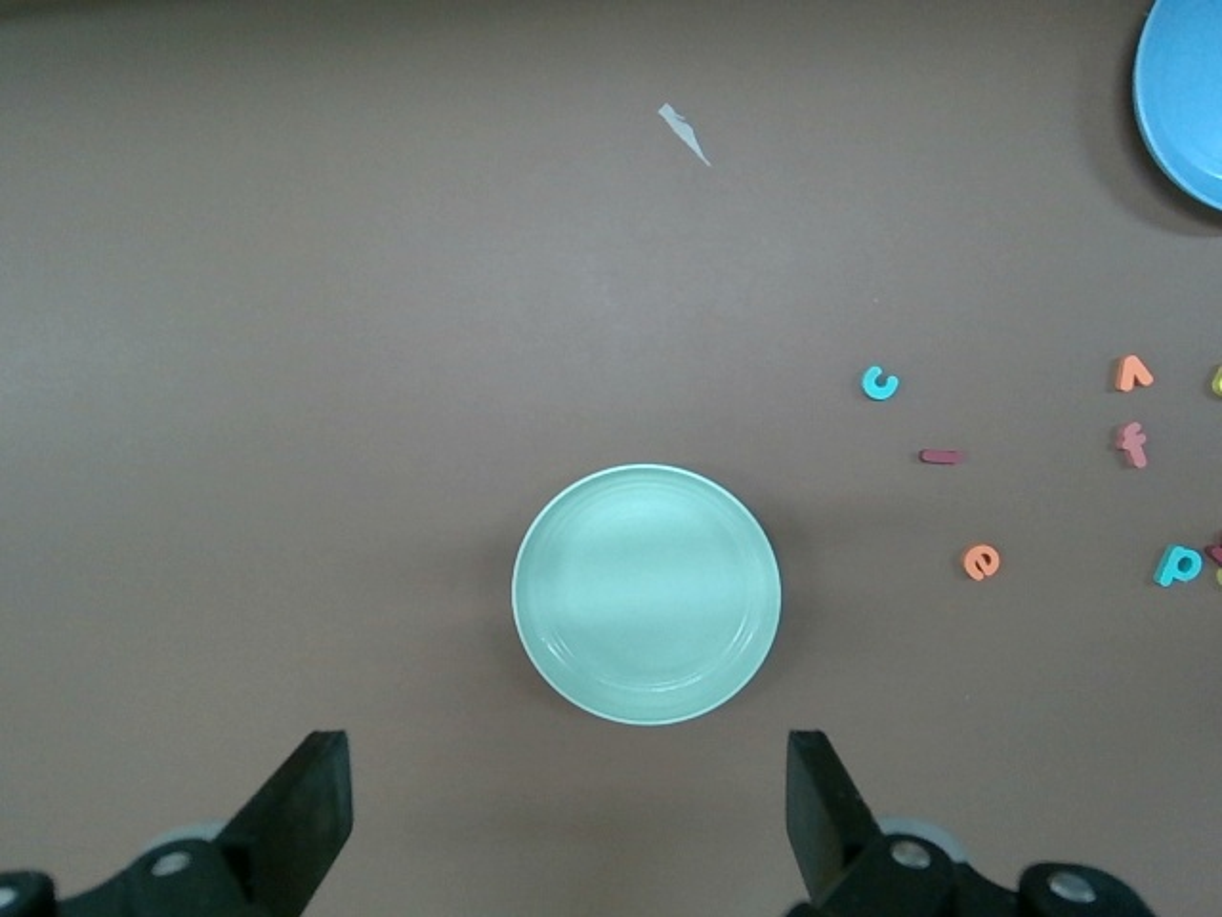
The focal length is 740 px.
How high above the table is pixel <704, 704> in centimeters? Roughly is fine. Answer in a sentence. Measured up from the table, pixel <704, 704> is at 2 cm.
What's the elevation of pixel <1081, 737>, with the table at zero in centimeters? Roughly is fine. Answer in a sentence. Relative to the table, the height of pixel <1081, 737> is 0 cm.
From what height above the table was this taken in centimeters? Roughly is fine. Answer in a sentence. The lens's height over the table is 55 cm.
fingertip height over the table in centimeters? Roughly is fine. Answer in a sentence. The fingertips are 40 cm off the table.
